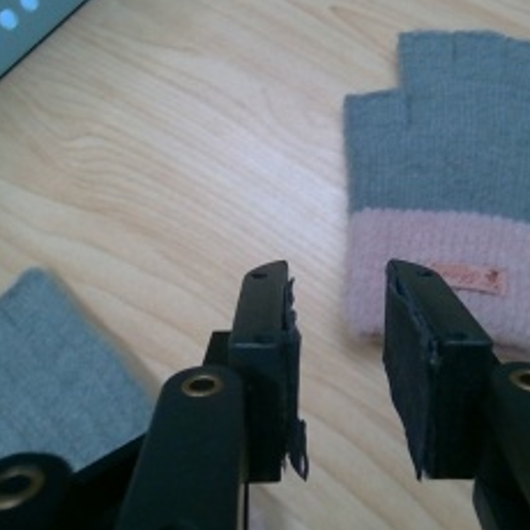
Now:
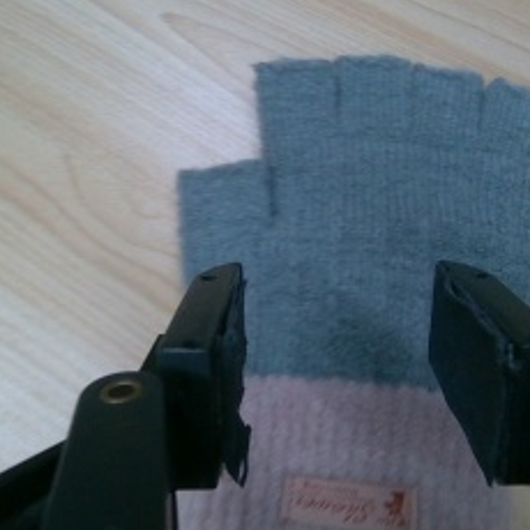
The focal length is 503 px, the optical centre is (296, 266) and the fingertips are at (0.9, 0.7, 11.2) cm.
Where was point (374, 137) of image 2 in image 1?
[478, 79]
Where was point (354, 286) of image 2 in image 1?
[465, 160]
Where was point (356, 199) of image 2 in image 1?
[466, 114]
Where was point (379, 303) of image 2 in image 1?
[481, 170]
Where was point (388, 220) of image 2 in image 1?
[488, 126]
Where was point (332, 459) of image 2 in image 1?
[451, 252]
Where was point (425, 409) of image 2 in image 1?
[511, 230]
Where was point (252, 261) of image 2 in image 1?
[394, 149]
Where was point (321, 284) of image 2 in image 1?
[442, 160]
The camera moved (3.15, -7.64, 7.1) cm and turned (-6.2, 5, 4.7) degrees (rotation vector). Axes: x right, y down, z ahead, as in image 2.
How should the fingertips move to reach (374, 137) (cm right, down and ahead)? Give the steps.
In image 1: (478, 79)
Lens distortion: small
Corrected for the turn = (478, 79) rotated by (6.2, -5, -4.7) degrees = (419, 7)
Shift in y = 7 - 137 = -130 px
Pixels from centre = 7 - 266 = -259 px
Depth = (focal length × move down - pixels from centre × move ahead) / shift = (503 × (-7.64) - (-259) × 7.1) / (-130) = (-3842.92 - (-1838.9)) / (-130) = -2004.02 / (-130) = 15.4 cm
Right of the camera = (x - centre x) × depth / focal length = (374 - 296) × 15.4 / 503 = 2.4 cm
Down from the camera = (y - centre y) × depth / focal length = (137 - 266) × 15.4 / 503 = -3.9 cm
Offset = (right, down, depth) - fingertips = (2.4, -3.9, 15.4) - (0.9, 0.7, 11.2) = (1.5, -4.6, 4.2) cm
Would the fingertips close on that exact spot? no
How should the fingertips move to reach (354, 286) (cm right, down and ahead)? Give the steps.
In image 1: (465, 160)
Lens distortion: small
Corrected for the turn = (465, 160) rotated by (6.2, -5, -4.7) degrees = (410, 93)
Shift in y = 93 - 286 = -193 px
Pixels from centre = 93 - 266 = -173 px
Depth = (focal length × move down - pixels from centre × move ahead) / shift = (503 × (-7.64) - (-173) × 7.1) / (-193) = (-3842.92 - (-1228.3)) / (-193) = -2614.62 / (-193) = 13.5 cm
Right of the camera = (x - centre x) × depth / focal length = (354 - 296) × 13.5 / 503 = 1.6 cm
Down from the camera = (y - centre y) × depth / focal length = (286 - 266) × 13.5 / 503 = 0.5 cm
Offset = (right, down, depth) - fingertips = (1.6, 0.5, 13.5) - (0.9, 0.7, 11.2) = (0.7, -0.2, 2.3) cm
Would the fingertips close on that exact spot? no
